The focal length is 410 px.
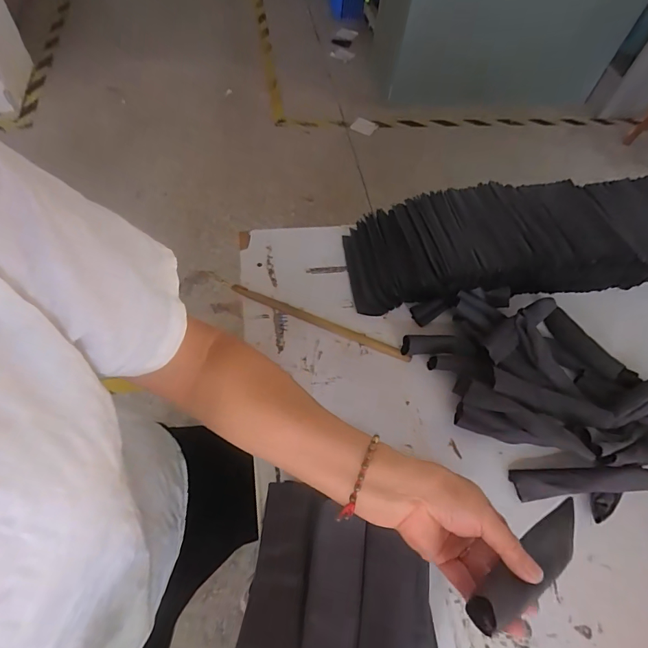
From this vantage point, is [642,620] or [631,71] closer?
[642,620]

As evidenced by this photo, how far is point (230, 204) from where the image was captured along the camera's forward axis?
2261mm

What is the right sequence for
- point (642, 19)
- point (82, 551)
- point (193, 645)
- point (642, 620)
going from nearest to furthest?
point (82, 551) → point (642, 620) → point (193, 645) → point (642, 19)

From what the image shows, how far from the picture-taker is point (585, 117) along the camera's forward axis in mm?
2312

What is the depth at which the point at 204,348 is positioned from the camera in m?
0.378

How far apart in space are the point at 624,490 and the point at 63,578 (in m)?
0.544

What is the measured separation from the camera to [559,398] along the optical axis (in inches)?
20.17

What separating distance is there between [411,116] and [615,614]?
2296mm

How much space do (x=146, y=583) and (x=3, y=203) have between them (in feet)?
0.979

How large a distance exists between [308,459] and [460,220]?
1.324 ft

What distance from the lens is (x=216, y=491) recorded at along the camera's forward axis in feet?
1.917

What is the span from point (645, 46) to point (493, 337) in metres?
2.509

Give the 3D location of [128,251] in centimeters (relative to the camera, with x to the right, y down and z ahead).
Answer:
(-14.3, -5.3, 30.3)

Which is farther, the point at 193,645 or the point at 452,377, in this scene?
the point at 193,645

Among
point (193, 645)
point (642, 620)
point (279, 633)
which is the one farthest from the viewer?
point (193, 645)

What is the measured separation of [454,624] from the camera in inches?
16.61

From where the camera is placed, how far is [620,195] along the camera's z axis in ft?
2.071

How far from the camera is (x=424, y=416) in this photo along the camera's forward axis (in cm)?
53.1

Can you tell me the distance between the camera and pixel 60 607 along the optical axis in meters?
0.237

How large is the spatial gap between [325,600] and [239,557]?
0.849 meters

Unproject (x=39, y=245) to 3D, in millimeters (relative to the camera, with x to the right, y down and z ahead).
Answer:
(-154, -43, 224)

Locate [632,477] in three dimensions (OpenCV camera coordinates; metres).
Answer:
(0.352, 0.175, 0.472)

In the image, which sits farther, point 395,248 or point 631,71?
point 631,71
